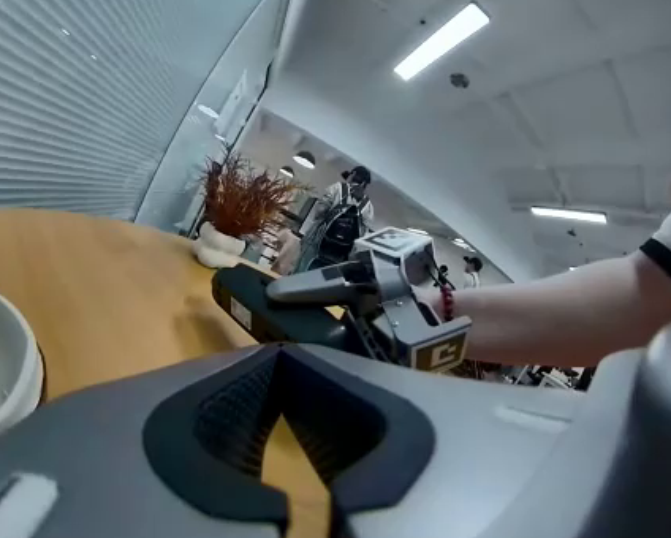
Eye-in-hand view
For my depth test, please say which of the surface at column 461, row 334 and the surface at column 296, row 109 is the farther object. the surface at column 296, row 109
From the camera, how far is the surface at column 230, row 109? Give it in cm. 152.9 cm
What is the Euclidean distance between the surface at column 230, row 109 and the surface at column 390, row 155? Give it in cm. 243.3 cm
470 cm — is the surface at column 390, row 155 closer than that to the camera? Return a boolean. true
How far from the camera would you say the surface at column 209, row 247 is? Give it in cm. 44.6 cm
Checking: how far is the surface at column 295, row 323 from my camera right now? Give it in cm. 22.6 cm
